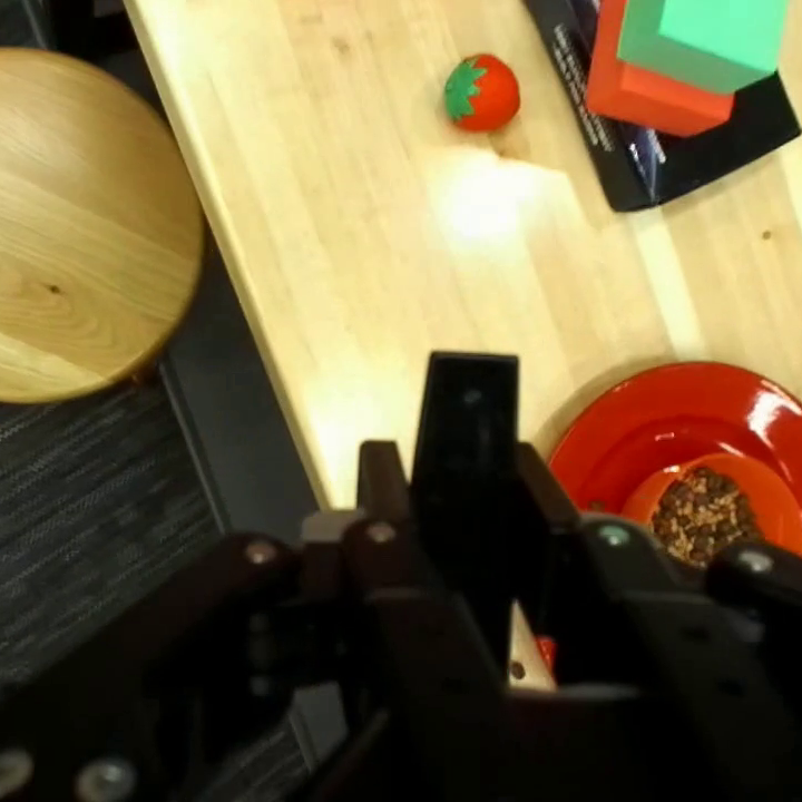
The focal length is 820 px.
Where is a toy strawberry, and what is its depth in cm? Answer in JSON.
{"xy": [482, 93], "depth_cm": 48.7}
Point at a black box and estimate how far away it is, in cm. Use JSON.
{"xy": [636, 184], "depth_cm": 51.9}
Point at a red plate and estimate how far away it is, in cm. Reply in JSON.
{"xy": [608, 423], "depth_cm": 53.2}
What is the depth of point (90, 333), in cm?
78.3
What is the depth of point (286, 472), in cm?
151.1
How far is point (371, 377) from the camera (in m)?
0.51
